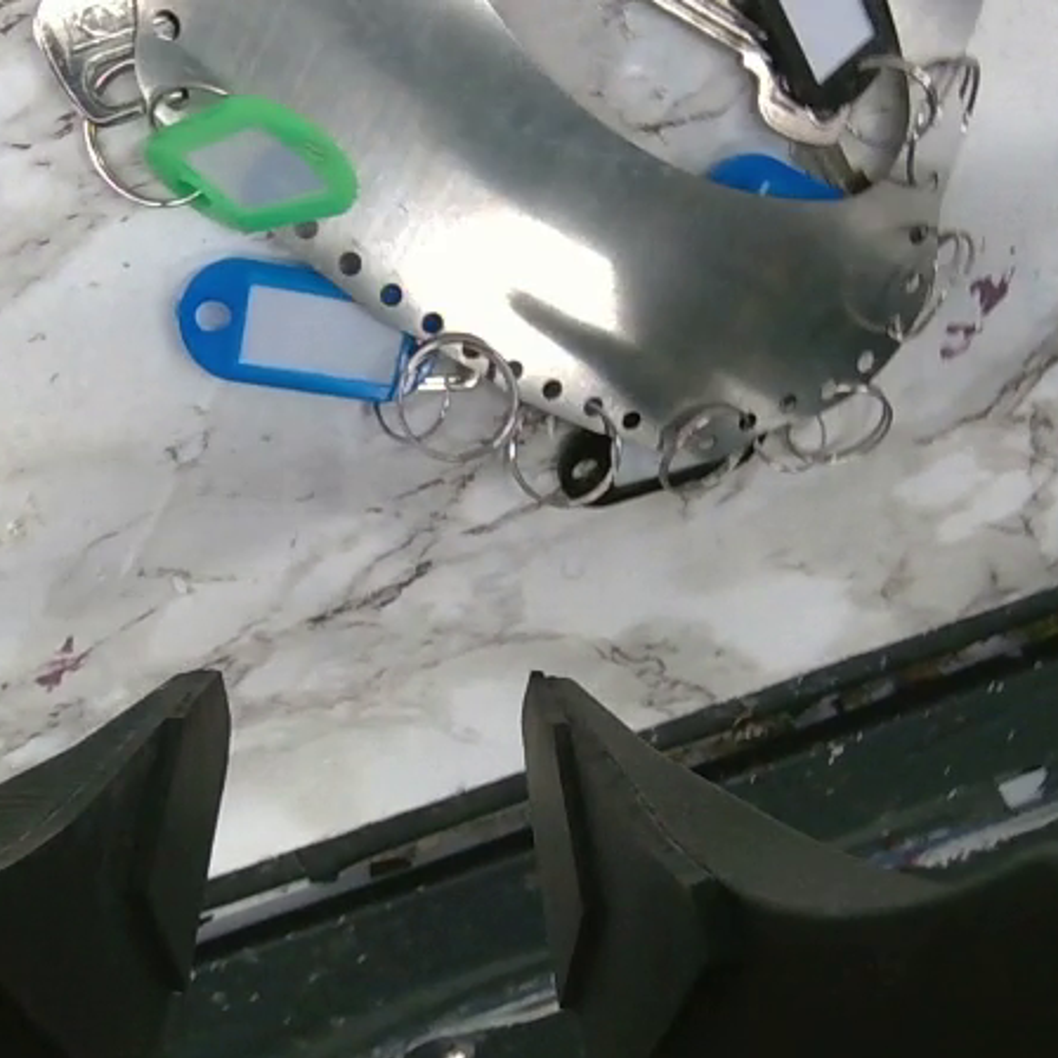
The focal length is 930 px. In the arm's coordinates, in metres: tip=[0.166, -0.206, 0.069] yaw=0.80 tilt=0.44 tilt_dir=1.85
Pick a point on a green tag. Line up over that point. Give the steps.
Green tag: at (263, 171)
Spot straight below the gripper: (321, 539)
Gap right in the image: about -0.007 m
Gap up in the image: about 0.074 m
Image right, in the arm's axes = (cos(yaw), sin(yaw)) = (cos(0.80), sin(0.80)) = (0.697, 0.717)
Image up, in the arm's axes = (-sin(yaw), cos(yaw)) = (-0.717, 0.697)
Move = gap right * image right + gap up * image up = -0.007 * (0.697, 0.717) + 0.074 * (-0.717, 0.697) = (-0.058, 0.047) m
Goal = tip + move = (0.166, -0.206) + (-0.058, 0.047) = (0.108, -0.159) m
Distance to move = sqrt((-0.058)^2 + 0.047^2) = 0.075 m
Lined up before moving (within 0.02 m)? 0.075 >= 0.02, so no
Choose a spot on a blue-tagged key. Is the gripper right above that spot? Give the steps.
Blue-tagged key: at (258, 319)
Spot straight below the gripper: (321, 539)
Gap right in the image: about -0.010 m
Gap up in the image: about 0.049 m
Image right, in the arm's axes = (cos(yaw), sin(yaw)) = (cos(0.80), sin(0.80)) = (0.697, 0.717)
Image up, in the arm's axes = (-sin(yaw), cos(yaw)) = (-0.717, 0.697)
Move = gap right * image right + gap up * image up = -0.010 * (0.697, 0.717) + 0.049 * (-0.717, 0.697) = (-0.042, 0.027) m
Goal = tip + move = (0.166, -0.206) + (-0.042, 0.027) = (0.124, -0.179) m
Distance to move = sqrt((-0.042)^2 + 0.027^2) = 0.050 m
Lined up (within 0.02 m)? 0.050 >= 0.02, so no
